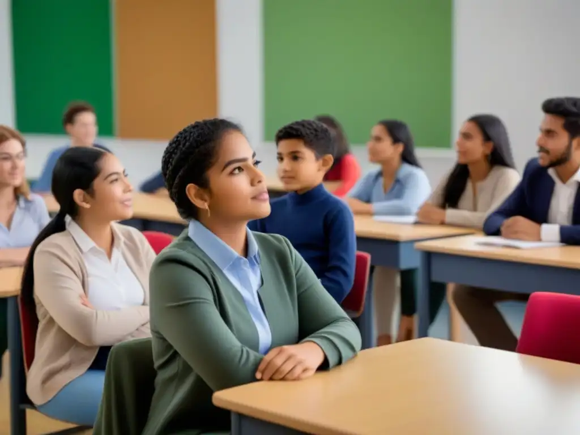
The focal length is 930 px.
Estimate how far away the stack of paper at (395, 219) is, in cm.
473.8
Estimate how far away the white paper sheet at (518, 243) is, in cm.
375.2
